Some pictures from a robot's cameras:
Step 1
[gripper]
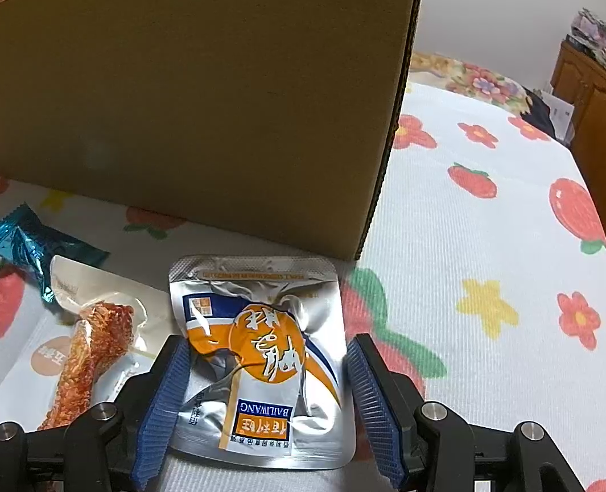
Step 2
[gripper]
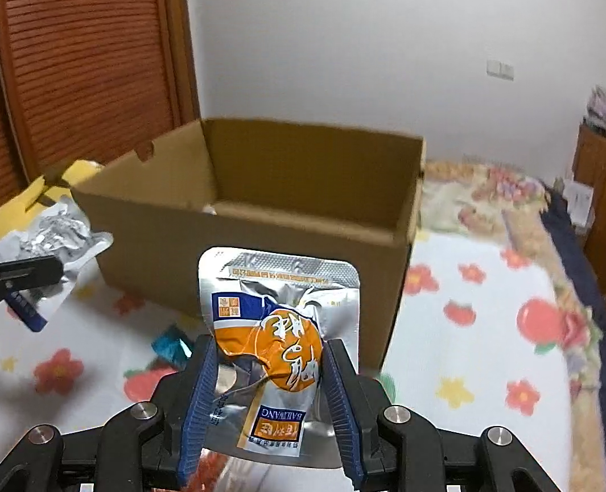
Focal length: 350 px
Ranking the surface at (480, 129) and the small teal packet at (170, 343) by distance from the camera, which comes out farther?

surface at (480, 129)

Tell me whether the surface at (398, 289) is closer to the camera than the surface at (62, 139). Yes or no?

yes

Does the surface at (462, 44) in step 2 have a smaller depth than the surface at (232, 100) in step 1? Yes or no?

no

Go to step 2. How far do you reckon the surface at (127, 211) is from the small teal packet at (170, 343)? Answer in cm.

11.4

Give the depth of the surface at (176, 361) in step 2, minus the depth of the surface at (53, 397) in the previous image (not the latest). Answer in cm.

16.9

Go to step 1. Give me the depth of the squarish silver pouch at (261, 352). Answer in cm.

11.1

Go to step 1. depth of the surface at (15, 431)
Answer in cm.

5.3

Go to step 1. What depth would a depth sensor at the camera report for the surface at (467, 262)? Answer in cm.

16.0

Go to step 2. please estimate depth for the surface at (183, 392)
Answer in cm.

8.3

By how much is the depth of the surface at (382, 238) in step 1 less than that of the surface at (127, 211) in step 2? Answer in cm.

9.3

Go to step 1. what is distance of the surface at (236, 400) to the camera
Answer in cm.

10.1

